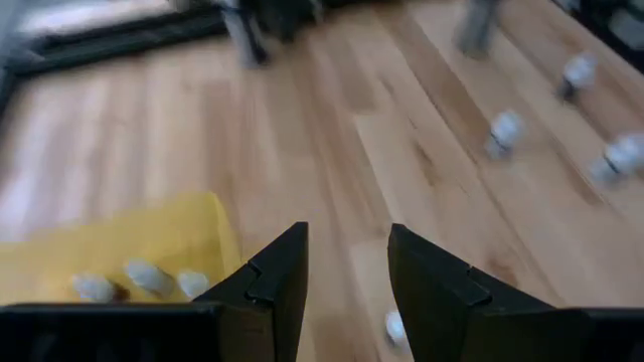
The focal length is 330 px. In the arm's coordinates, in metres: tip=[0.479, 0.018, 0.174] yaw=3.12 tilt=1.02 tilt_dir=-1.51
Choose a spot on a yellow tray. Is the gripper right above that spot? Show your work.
Yellow tray: pixel (175, 234)
Where the gripper would land: (370, 349)
Error right in the image ≈ -0.165 m
Error up in the image ≈ 0.093 m
Image right, in the arm's axes = (cos(yaw), sin(yaw)) = (cos(3.12), sin(3.12)) = (-1.000, 0.022)
Image up, in the arm's axes = (-sin(yaw), cos(yaw)) = (-0.022, -1.000)
Move = error right · image right + error up · image up = -0.165 · (-1.000, 0.022) + 0.093 · (-0.022, -1.000) = (0.163, -0.097) m
Target = tip + move = (0.479, 0.018) + (0.163, -0.097) = (0.642, -0.079) m
Distance to move = √(0.163² + (-0.097)²) = 0.190 m
Lined up (within 0.02 m)? 0.190 ≥ 0.02, so no
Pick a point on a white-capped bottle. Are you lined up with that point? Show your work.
White-capped bottle: pixel (148, 277)
Where the gripper would land: (370, 349)
Error right in the image ≈ -0.153 m
Error up in the image ≈ 0.040 m
Image right, in the arm's axes = (cos(yaw), sin(yaw)) = (cos(3.12), sin(3.12)) = (-1.000, 0.022)
Image up, in the arm's axes = (-sin(yaw), cos(yaw)) = (-0.022, -1.000)
Move = error right · image right + error up · image up = -0.153 · (-1.000, 0.022) + 0.040 · (-0.022, -1.000) = (0.152, -0.043) m
Target = tip + move = (0.479, 0.018) + (0.152, -0.043) = (0.631, -0.025) m
Distance to move = √(0.152² + (-0.043)²) = 0.158 m
Lined up (within 0.02 m)? 0.158 ≥ 0.02, so no
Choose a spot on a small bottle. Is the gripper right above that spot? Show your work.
Small bottle: pixel (506, 131)
Where the gripper would land: (370, 349)
Error right in the image ≈ 0.138 m
Error up in the image ≈ 0.164 m
Image right, in the arm's axes = (cos(yaw), sin(yaw)) = (cos(3.12), sin(3.12)) = (-1.000, 0.022)
Image up, in the arm's axes = (-sin(yaw), cos(yaw)) = (-0.022, -1.000)
Move = error right · image right + error up · image up = 0.138 · (-1.000, 0.022) + 0.164 · (-0.022, -1.000) = (-0.142, -0.161) m
Target = tip + move = (0.479, 0.018) + (-0.142, -0.161) = (0.337, -0.143) m
Distance to move = √((-0.142)² + (-0.161)²) = 0.215 m
Lined up (within 0.02 m)? 0.215 ≥ 0.02, so no
